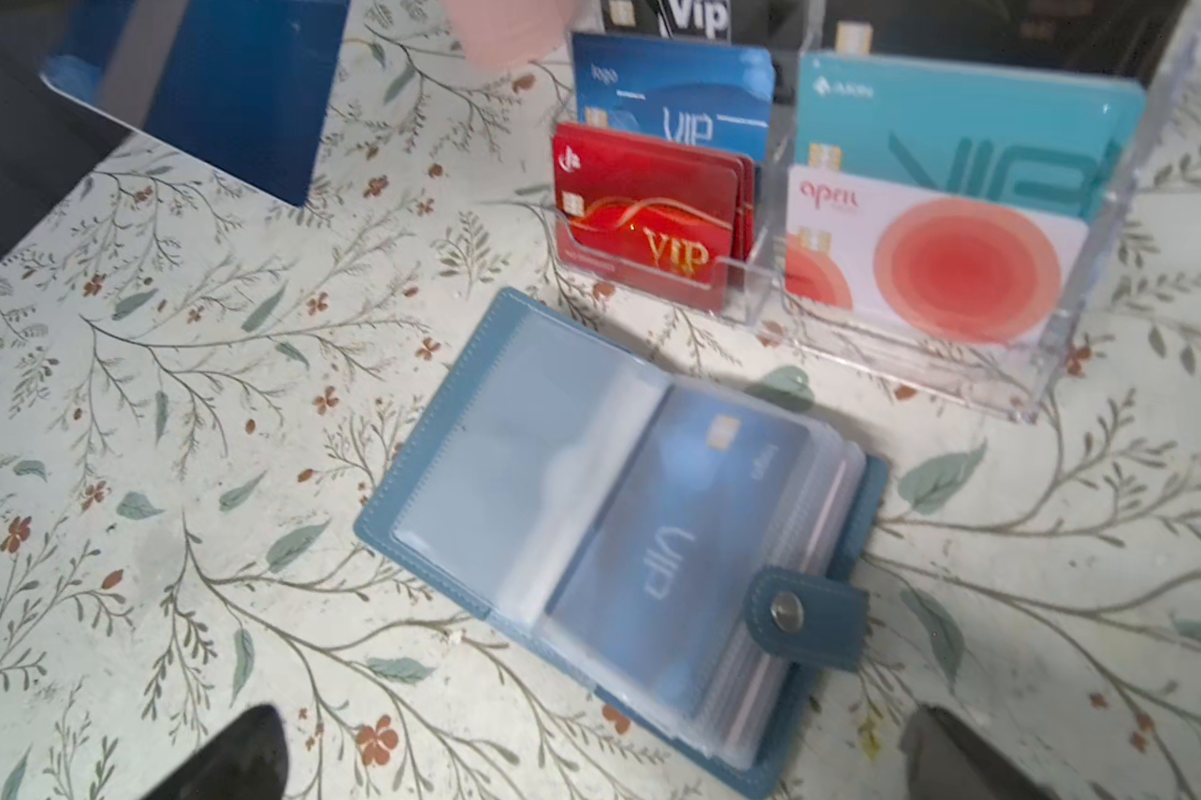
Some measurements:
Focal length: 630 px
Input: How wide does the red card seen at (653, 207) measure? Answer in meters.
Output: approximately 0.058 meters
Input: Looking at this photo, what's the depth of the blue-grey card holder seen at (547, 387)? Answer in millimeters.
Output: approximately 233 millimeters
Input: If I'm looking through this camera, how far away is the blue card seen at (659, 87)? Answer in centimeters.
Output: approximately 24.1 centimeters
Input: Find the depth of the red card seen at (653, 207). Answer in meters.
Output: approximately 0.252 meters
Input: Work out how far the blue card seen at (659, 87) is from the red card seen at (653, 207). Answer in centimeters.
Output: approximately 4.2 centimeters
